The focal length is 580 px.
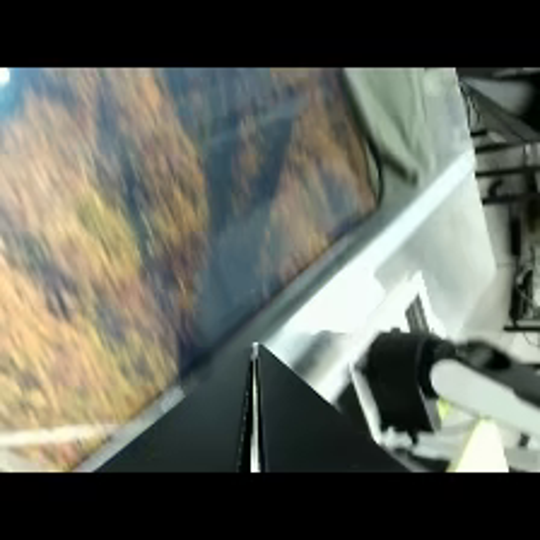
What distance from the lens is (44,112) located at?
460 millimetres

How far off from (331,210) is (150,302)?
1.045 feet

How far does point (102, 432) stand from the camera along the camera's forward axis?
0.496 m

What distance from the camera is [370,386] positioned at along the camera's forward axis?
2.504ft

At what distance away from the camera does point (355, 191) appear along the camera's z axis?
0.808m

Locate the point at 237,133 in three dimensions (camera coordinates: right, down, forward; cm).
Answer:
(-1.6, -15.9, 63.1)

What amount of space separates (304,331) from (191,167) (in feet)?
0.801

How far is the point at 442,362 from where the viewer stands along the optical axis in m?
0.699

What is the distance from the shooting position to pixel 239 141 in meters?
0.634

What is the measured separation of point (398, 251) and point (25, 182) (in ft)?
1.940

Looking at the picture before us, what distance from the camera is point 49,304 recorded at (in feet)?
1.519

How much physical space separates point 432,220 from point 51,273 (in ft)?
2.296

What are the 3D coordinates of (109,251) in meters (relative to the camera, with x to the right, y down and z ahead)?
(-0.124, -0.024, 0.506)

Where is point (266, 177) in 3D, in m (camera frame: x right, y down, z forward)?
(0.017, -0.118, 0.668)

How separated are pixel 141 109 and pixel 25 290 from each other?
7.86 inches

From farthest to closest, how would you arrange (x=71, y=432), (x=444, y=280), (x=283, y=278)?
(x=444, y=280)
(x=283, y=278)
(x=71, y=432)

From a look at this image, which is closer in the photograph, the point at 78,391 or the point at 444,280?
the point at 78,391

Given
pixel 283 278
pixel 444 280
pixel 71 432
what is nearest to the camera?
pixel 71 432

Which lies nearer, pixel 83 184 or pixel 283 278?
pixel 83 184

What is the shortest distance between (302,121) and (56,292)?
39.3 centimetres

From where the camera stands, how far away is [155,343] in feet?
1.777

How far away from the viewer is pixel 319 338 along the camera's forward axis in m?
0.719
